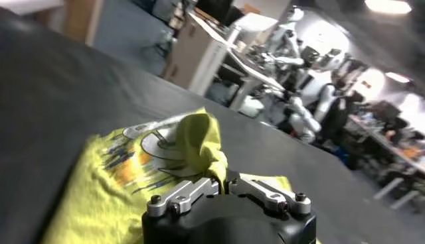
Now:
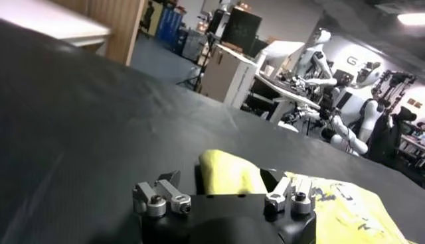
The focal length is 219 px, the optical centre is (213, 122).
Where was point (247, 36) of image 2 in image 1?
[221, 6]
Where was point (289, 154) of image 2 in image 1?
[243, 146]
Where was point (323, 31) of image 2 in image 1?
[296, 9]
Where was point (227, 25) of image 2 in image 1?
out of view
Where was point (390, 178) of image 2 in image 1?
[328, 164]
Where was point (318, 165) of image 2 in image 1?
[267, 156]
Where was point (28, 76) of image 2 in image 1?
out of view
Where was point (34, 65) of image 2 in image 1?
out of view
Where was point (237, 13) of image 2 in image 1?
out of view
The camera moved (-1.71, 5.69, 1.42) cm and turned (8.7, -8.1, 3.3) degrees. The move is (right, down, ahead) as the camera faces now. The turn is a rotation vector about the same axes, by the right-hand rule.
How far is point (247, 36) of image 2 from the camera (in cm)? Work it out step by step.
Match in image 1: (221, 6)
Lens distortion: small
Corrected for the turn = (221, 6) rotated by (-8.7, 8.1, -3.3) degrees = (245, 43)
Shift in y = 43 − 36 = 7 px, too small to triangulate
Estimated depth ≈ 209.4 cm
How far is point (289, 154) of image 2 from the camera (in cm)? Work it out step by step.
Match in image 1: (243, 146)
Lens distortion: small
Corrected for the turn = (243, 146) rotated by (-8.7, 8.1, -3.3) degrees = (279, 179)
Shift in y = 179 − 154 = 25 px
Pixels from centre = 179 − 122 = 57 px
Depth = (focal length × move down − pixels from centre × move ahead) / shift = (219 × 5.69 − 57 × 1.42) / 25 = (1246.11 − 80.94) / 25 = 1165.17 / 25 = 46.6 cm
